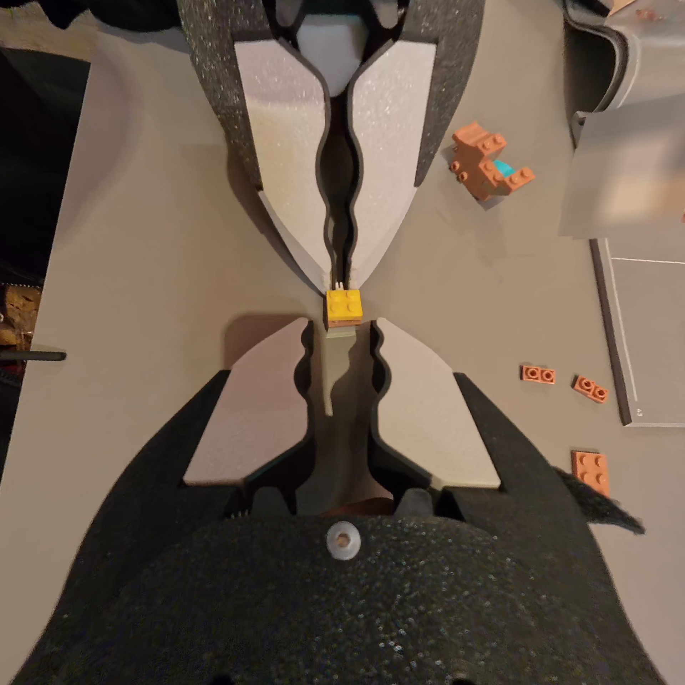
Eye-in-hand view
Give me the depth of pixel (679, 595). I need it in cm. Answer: About 13.9 centimetres.
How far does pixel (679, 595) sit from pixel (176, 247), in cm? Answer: Approximately 30.3 centimetres.
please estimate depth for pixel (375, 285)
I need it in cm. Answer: About 15.6 centimetres from the camera.
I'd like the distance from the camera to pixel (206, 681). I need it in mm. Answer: It's about 36 millimetres away.
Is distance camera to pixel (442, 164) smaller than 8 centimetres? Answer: no
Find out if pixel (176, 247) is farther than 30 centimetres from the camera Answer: no
